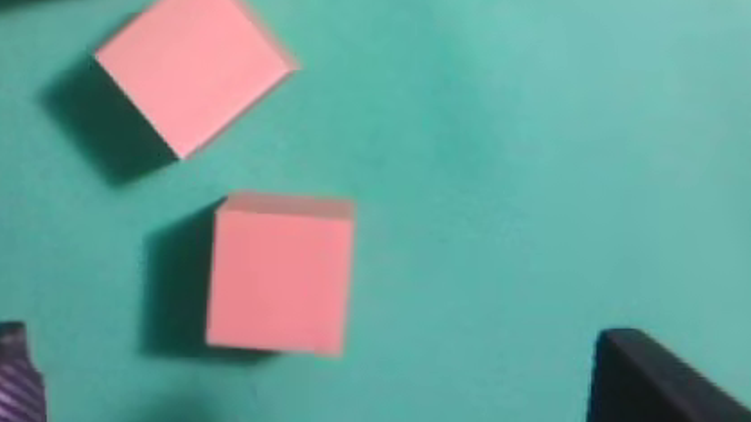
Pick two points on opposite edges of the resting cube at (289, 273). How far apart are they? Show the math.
True span ≈ 2.9 cm
Edges: (212, 267), (350, 279)
Span in the image = √((350 − 212)² + (279 − 267)²) = 139 px
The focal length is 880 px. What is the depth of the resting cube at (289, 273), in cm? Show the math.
Distance = focal length × true span ÷ span in the image = 880 × 2.9 ÷ 139 = 18.4 cm
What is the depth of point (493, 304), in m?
0.22
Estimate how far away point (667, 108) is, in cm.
21.0
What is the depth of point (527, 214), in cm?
21.4
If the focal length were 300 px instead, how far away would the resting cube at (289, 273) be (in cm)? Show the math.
Distance = focal length × true span ÷ span in the image = 300 × 2.9 ÷ 139 = 6.3 cm
